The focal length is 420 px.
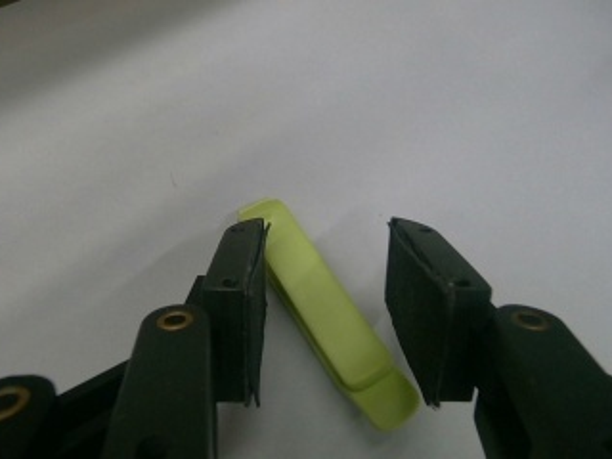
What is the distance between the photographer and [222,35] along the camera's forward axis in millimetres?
164

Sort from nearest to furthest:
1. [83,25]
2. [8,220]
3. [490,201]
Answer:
[8,220] < [490,201] < [83,25]

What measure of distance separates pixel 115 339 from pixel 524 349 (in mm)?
91

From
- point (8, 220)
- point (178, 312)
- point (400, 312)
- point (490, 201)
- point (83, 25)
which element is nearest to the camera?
point (178, 312)

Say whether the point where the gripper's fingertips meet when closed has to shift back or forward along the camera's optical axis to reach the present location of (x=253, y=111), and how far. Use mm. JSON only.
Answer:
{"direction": "forward", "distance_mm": 32}

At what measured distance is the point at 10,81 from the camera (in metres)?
0.141

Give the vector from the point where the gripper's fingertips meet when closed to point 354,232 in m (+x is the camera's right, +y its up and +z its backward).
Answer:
(0.011, 0.007, -0.013)

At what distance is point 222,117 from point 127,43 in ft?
0.176

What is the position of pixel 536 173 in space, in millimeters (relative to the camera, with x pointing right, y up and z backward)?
(79, 19, -146)

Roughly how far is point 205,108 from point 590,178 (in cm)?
13.6

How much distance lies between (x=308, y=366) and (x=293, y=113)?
8.7 cm

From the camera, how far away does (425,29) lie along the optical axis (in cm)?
17.9

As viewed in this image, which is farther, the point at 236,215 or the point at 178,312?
the point at 236,215

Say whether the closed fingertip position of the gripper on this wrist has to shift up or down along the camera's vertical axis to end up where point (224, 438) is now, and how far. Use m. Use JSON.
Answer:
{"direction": "down", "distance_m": 0.041}

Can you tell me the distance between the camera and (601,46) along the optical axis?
7.31 inches

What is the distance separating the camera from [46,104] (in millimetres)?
137

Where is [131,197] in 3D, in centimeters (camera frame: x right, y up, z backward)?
(-5.3, 1.0, -12.3)

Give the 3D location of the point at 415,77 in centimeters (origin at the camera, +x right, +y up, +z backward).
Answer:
(4.3, 5.9, -16.4)

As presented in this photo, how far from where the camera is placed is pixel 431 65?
0.168 meters

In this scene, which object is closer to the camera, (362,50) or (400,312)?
(400,312)

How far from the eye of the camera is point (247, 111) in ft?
0.478

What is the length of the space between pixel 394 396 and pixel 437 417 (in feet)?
0.054

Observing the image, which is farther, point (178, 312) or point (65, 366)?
point (65, 366)

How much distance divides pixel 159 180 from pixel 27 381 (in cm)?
8.0

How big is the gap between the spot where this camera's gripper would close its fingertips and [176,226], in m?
0.043

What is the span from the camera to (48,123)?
5.25 inches

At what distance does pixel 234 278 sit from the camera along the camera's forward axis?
0.235 ft
